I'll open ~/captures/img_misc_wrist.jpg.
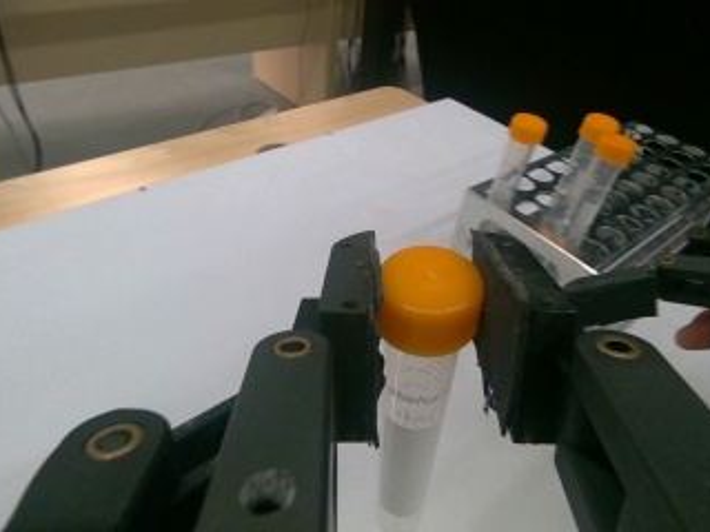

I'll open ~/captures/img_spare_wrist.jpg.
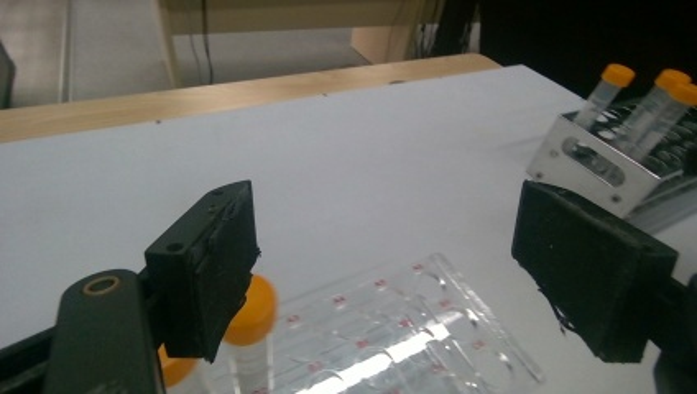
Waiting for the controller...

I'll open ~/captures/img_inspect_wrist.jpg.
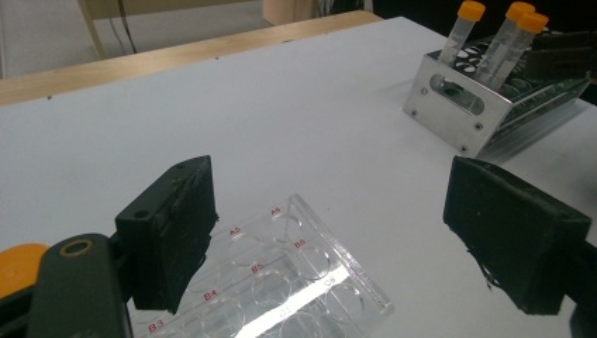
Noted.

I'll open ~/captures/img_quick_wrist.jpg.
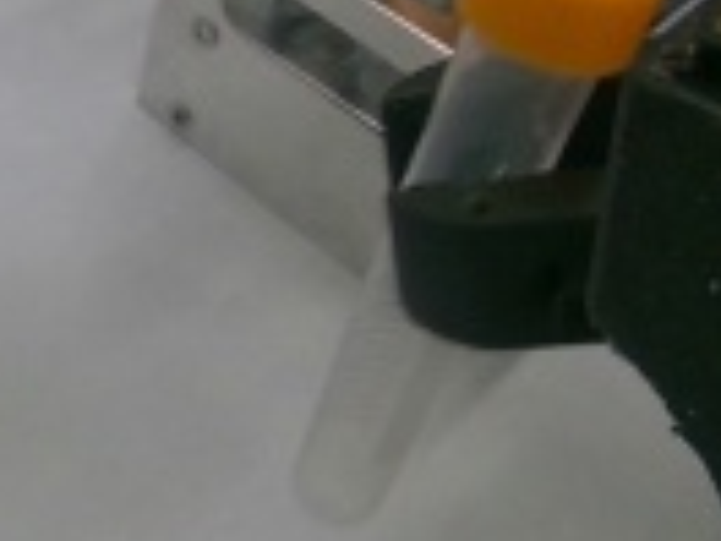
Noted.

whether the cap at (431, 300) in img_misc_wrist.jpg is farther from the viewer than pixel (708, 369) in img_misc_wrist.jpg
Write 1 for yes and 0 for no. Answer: 0
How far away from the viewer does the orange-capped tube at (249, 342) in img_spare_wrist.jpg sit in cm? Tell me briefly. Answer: 11.6 cm, roughly.
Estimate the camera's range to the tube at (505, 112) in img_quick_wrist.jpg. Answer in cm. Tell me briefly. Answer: 15.0 cm or so.
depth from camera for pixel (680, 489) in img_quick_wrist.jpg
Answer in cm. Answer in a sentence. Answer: That's 30.0 cm.
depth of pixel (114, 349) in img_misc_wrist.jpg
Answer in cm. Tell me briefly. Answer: 29.1 cm, roughly.
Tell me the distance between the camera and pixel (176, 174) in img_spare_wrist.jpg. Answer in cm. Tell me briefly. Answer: Approximately 32.4 cm.
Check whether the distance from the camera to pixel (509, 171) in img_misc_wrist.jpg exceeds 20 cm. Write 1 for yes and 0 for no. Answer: 1
